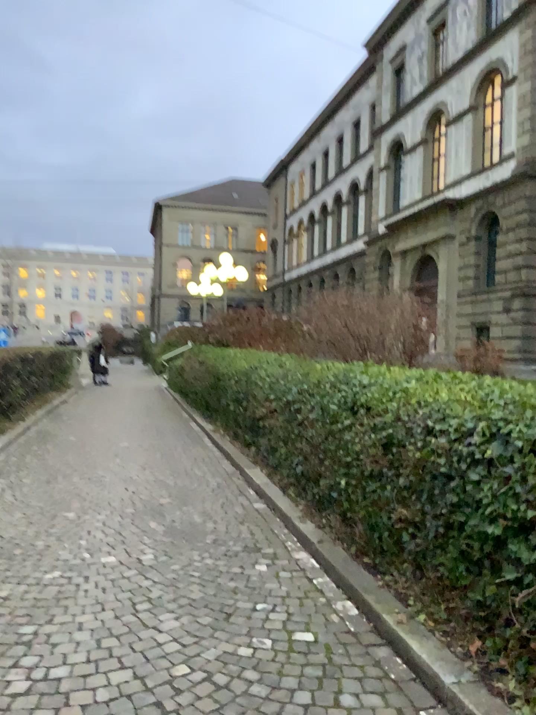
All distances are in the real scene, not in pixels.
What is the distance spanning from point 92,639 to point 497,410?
2.32 metres

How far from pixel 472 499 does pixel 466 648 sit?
66 centimetres

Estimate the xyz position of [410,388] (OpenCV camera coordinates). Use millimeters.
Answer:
(985, 264, 4055)

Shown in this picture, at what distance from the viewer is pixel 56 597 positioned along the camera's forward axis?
3348mm

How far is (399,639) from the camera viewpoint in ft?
9.36

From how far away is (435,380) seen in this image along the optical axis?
4133mm

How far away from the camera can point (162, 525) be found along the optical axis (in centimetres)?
463

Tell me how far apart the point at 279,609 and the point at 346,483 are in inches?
53.3

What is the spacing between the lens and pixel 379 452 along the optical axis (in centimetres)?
393

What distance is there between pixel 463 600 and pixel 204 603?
1.37 m

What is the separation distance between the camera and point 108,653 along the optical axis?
2.75 meters

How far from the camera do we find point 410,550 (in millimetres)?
3379

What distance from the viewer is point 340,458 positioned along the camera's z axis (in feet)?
14.8

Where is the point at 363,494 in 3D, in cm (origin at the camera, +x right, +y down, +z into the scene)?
(66, 100, 407)

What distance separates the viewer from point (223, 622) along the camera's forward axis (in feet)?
9.96

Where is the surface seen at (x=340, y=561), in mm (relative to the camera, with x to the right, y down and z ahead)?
(469, 1347, 3762)
